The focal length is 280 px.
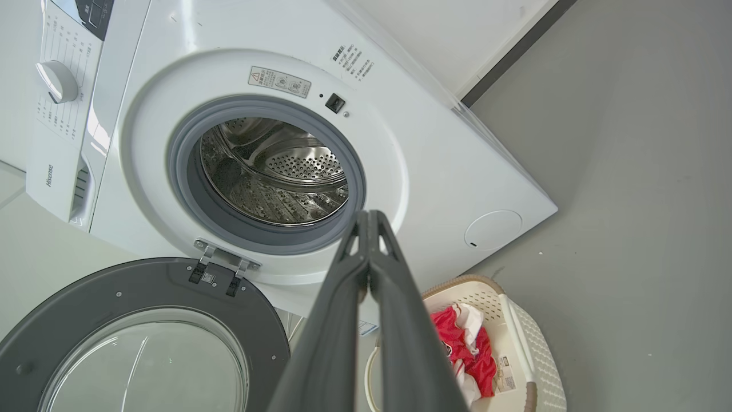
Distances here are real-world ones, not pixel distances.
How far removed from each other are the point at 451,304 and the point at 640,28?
0.749 m

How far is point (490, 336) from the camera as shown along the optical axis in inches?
21.69

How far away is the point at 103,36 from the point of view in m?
0.345

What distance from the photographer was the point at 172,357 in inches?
19.24

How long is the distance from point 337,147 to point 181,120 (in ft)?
0.782

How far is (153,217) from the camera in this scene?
538mm

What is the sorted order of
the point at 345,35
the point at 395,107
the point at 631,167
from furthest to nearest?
the point at 631,167 > the point at 395,107 > the point at 345,35

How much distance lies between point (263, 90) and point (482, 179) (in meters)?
0.378

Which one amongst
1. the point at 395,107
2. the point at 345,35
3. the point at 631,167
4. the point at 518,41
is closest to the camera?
the point at 345,35

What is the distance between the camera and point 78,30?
342 millimetres

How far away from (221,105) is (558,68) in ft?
2.769

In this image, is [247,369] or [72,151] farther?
[247,369]

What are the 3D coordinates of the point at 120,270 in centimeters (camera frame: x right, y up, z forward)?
(-42.5, -11.6, 48.7)

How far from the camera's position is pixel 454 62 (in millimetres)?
916

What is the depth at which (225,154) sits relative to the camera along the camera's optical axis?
2.736ft

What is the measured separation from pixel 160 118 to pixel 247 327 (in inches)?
16.15

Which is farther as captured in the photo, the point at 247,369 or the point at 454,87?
the point at 454,87

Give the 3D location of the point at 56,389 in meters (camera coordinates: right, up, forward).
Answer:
(-0.458, -0.279, 0.394)

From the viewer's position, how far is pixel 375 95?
1.280 ft

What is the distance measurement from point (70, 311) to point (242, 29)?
0.508 meters

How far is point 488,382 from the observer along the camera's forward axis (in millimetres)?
507

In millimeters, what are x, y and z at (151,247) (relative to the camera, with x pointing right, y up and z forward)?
(-431, -88, 572)

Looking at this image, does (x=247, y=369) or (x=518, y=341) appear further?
(x=247, y=369)
